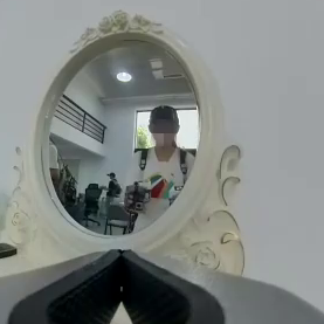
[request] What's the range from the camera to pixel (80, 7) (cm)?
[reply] I'd say 52.5 centimetres.
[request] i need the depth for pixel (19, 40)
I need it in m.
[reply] It's about 0.578 metres away.
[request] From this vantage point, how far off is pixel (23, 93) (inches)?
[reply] The depth is 19.5 inches.
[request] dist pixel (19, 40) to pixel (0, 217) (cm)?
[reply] Estimated: 83.2 centimetres.
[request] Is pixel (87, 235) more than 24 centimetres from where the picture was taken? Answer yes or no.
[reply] yes
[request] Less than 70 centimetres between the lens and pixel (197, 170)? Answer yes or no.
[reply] yes
